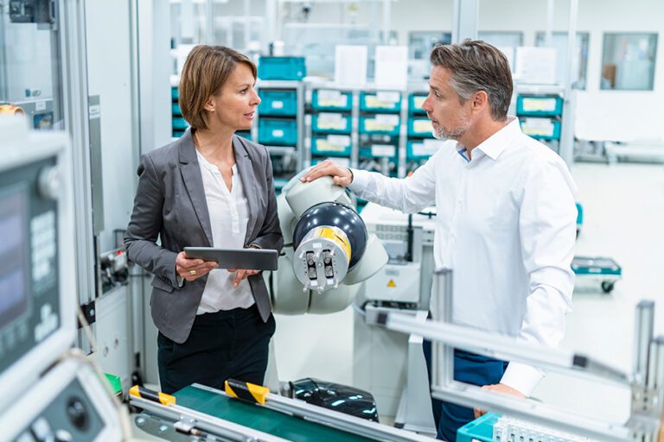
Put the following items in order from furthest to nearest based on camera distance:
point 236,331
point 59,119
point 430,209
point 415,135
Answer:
1. point 415,135
2. point 430,209
3. point 59,119
4. point 236,331

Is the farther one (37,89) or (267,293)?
(37,89)

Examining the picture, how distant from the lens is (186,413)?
5.16 ft

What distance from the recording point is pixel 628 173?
11.8 metres

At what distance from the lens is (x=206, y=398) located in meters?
1.79

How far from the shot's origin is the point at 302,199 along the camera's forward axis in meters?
2.14

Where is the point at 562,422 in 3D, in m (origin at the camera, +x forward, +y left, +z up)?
(1.07, -0.34, -0.30)

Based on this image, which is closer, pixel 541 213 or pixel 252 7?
pixel 541 213

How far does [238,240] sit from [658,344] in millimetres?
1298

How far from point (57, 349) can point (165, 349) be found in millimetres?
1211

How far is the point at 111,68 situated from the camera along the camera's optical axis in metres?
3.13

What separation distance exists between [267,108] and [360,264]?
16.0 feet

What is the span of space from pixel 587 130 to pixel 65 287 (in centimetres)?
1285

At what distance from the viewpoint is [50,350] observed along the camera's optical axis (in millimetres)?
889

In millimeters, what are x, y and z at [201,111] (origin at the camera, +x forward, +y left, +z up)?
(2012, 361, 303)

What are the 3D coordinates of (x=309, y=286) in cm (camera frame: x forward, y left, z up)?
(187, 6, -17)

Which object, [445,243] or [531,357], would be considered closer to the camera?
[531,357]

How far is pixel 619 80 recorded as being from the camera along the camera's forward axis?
13.5 metres

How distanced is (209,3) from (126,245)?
4.25 meters

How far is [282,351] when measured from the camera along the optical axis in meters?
4.29

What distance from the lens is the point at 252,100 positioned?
2.05 metres

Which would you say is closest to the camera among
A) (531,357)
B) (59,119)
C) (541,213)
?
(531,357)

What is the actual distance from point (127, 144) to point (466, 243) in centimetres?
196
